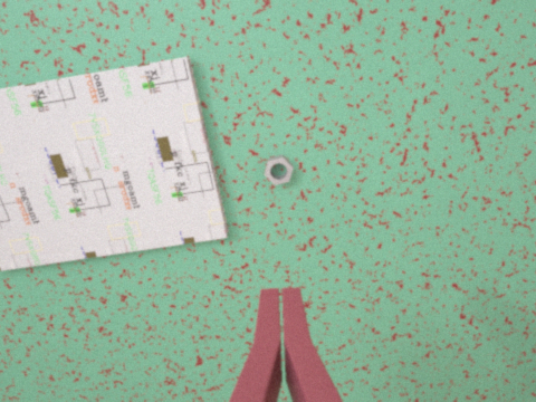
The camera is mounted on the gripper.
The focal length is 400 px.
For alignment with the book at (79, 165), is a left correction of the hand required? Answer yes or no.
yes
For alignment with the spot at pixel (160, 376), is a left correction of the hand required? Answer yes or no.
yes
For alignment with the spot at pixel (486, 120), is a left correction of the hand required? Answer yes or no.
no
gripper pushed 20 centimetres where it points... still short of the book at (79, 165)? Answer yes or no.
no
